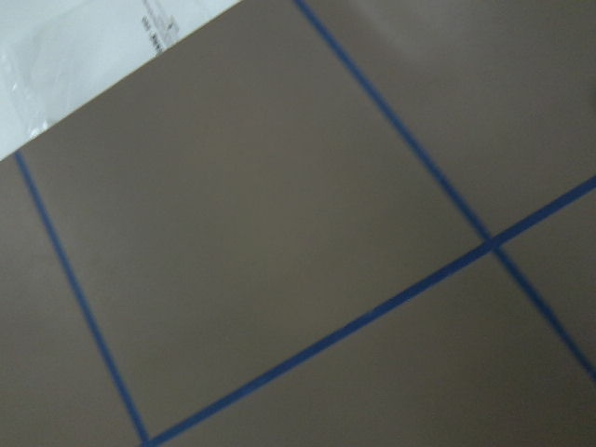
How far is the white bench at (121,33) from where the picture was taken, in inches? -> 26.5in.
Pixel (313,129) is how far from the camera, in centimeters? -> 46.9cm.
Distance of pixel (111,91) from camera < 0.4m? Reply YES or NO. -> NO.
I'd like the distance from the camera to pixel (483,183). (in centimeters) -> 42.1cm.
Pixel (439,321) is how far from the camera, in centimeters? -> 40.4cm.
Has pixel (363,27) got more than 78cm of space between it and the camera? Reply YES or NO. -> NO.
